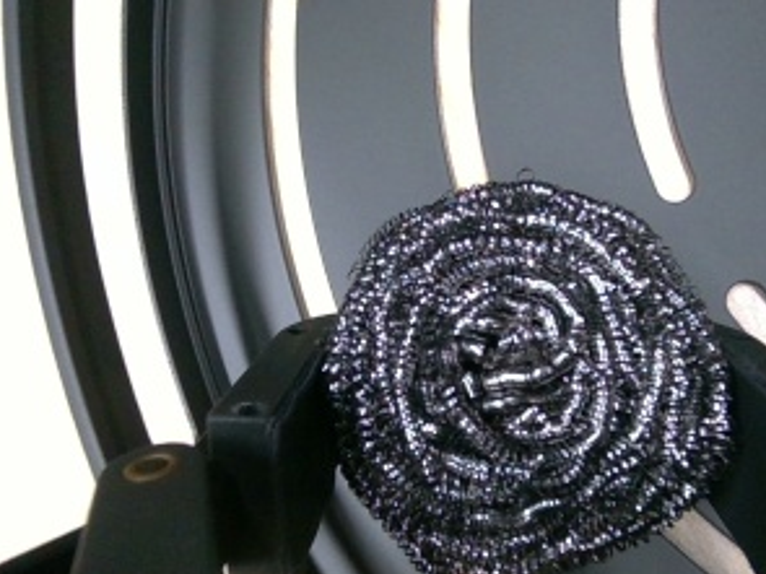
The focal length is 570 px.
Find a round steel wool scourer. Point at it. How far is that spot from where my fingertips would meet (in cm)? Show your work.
Where the fingertips would meet: pixel (498, 344), depth ≈ 11.2 cm
Round steel wool scourer: pixel (528, 377), depth ≈ 6.6 cm
Ahead = object depth − fingertip depth = 6.6 − 11.2 = -4.6 cm
Right of the fingertips ≈ 0.0 cm
Down from the fingertips ≈ 0.1 cm
Total distance = √(ahead² + right² + down²) = √((-4.6)² + 0.0² + 0.1²) = 4.6 cm
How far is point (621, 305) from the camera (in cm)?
6.7
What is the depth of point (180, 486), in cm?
6.1
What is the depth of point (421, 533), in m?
0.070
